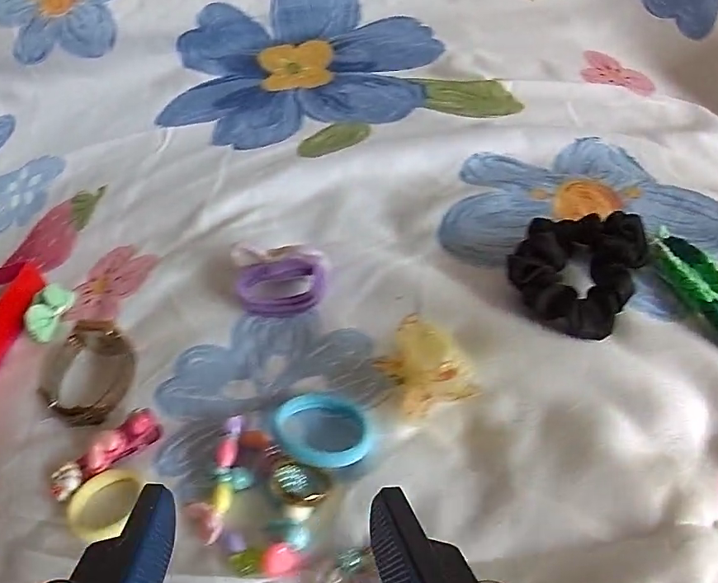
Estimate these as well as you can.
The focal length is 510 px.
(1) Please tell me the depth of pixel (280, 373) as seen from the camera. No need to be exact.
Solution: About 224 mm
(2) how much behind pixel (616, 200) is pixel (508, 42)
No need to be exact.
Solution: About 173 mm
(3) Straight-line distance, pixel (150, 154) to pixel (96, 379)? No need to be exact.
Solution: About 256 mm
